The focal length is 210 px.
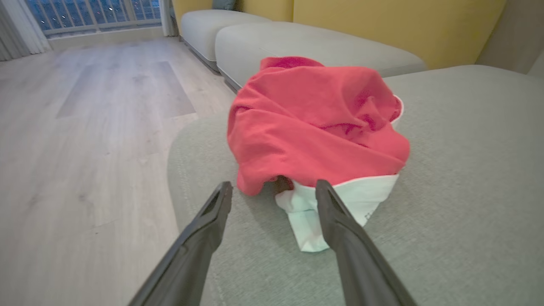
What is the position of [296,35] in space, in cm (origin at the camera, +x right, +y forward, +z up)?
(12.1, 104.1, 58.6)

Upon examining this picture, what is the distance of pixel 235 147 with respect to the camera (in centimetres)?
18.7

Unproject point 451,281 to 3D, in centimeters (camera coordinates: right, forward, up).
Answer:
(14.9, 17.0, -10.6)

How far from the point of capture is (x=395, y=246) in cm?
19.5

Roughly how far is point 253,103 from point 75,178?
0.98 m

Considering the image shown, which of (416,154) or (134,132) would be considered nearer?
(416,154)

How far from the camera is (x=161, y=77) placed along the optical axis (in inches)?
66.64

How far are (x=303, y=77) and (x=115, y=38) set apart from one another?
376.4cm

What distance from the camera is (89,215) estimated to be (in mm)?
670

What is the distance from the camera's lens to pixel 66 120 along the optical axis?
1.17m

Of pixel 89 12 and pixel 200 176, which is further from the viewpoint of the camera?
pixel 89 12

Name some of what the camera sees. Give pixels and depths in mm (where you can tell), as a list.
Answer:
- grey seat (467, 170)
- white cloth (360, 197): 174 mm

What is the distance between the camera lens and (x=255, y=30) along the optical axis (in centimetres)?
117.8

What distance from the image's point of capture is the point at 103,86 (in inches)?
62.00

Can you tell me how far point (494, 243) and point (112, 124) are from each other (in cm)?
143.9

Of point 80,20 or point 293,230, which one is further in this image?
point 80,20

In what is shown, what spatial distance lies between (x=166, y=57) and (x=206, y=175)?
2.38 meters

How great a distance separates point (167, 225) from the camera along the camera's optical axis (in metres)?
0.64
